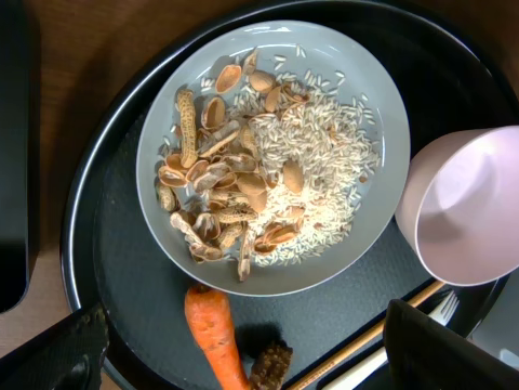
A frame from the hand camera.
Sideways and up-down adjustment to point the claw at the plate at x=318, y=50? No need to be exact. 2 inches to the right, 2 inches up
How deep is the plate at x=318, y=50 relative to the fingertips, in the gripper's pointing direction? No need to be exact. Around 6 inches
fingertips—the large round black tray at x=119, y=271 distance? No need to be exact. Around 7 inches
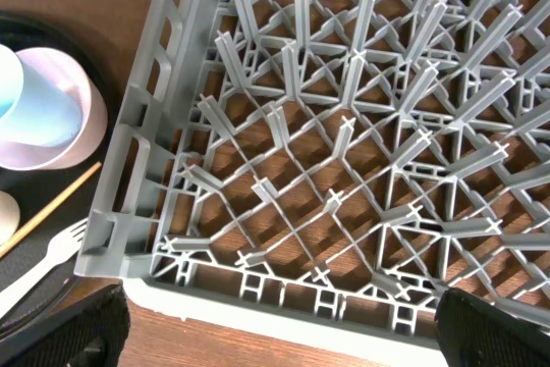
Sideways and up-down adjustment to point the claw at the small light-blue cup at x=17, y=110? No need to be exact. 9 inches to the left, 0 inches up
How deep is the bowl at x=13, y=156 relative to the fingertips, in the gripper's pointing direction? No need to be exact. Around 9 inches
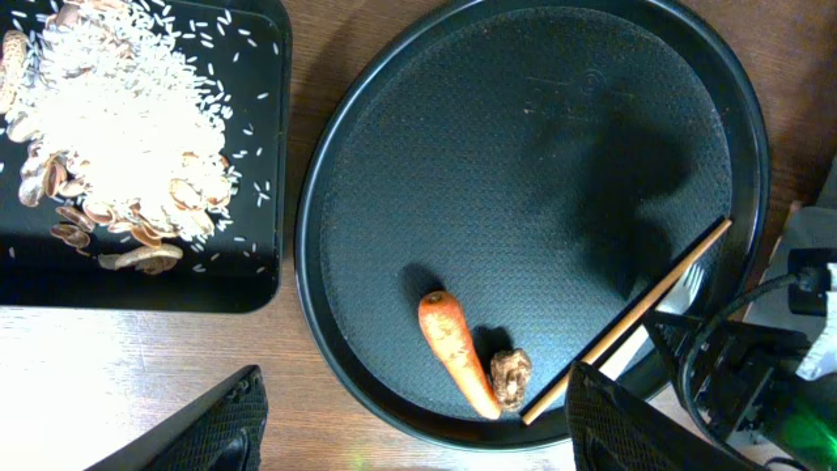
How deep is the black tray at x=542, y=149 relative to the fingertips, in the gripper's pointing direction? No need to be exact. Around 9 inches
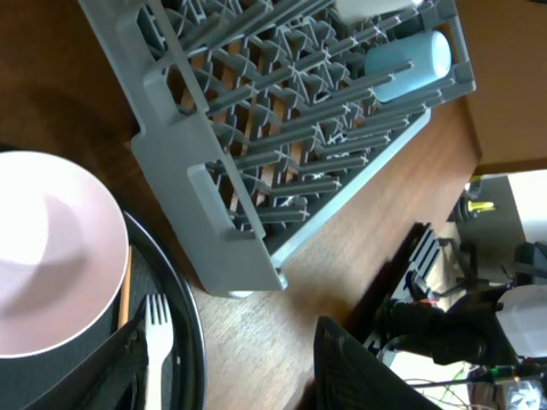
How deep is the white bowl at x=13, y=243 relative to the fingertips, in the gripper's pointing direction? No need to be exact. Around 6 inches
